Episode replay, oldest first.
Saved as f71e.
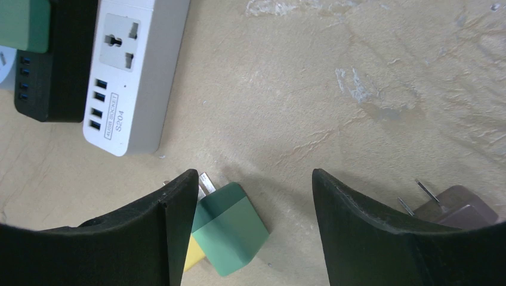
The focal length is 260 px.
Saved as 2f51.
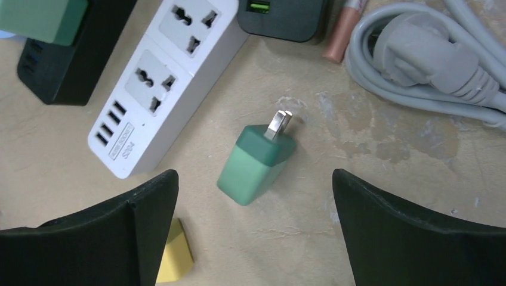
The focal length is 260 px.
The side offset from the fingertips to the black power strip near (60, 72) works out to 15.4cm to the left.
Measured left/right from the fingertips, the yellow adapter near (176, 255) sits 6.4cm to the left.
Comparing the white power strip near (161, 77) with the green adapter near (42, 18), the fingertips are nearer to the white power strip.
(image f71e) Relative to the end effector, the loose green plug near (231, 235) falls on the left.
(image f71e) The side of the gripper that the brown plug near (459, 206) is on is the right.
